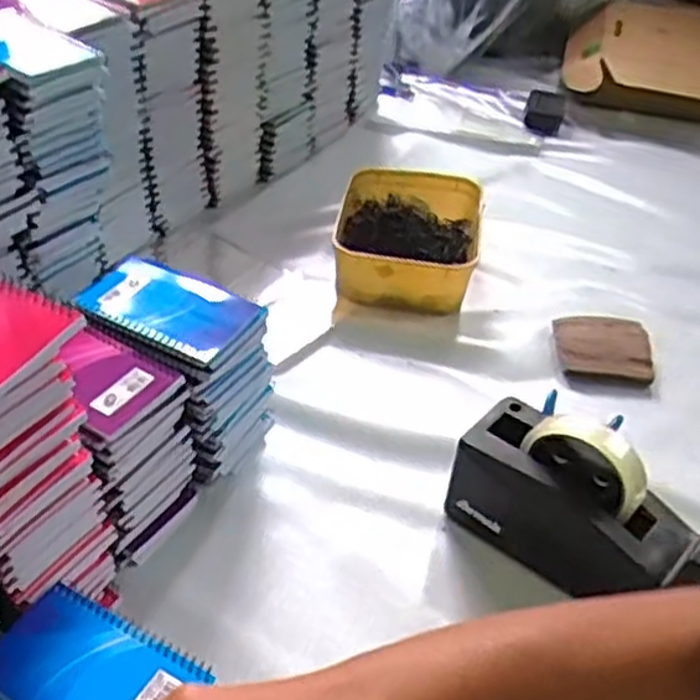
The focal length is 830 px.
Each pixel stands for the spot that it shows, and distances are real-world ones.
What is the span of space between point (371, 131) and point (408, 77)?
0.202 meters

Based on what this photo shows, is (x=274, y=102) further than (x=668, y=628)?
Yes

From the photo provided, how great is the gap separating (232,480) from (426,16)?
1119 millimetres

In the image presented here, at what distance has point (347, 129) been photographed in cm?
133.4

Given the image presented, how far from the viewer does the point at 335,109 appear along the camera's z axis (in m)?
1.291

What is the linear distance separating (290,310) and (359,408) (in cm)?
20.1

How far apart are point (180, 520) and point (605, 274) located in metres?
0.629

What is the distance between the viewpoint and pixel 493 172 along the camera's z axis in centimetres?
129.8

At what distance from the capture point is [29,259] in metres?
0.817

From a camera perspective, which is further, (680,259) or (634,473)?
(680,259)

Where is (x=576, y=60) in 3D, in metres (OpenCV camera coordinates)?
(0.371, -0.478, 1.482)

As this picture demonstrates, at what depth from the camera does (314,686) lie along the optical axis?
29.5cm

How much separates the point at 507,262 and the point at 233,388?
51.2 cm

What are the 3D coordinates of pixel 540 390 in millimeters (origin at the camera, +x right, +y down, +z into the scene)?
(192, 44, 876)

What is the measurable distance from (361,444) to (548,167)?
2.172 ft

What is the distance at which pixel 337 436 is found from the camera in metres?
0.797

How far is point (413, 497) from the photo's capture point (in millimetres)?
740

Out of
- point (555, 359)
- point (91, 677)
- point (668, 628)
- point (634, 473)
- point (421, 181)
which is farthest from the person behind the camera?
point (421, 181)

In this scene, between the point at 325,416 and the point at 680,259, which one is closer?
the point at 325,416

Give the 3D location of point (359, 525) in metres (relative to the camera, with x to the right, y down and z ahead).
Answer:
(0.008, 0.151, 0.708)

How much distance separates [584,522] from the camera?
0.639 meters

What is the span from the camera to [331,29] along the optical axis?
1223 millimetres

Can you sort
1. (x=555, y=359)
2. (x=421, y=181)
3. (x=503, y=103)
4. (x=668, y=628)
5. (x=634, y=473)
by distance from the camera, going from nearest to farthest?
(x=668, y=628), (x=634, y=473), (x=555, y=359), (x=421, y=181), (x=503, y=103)
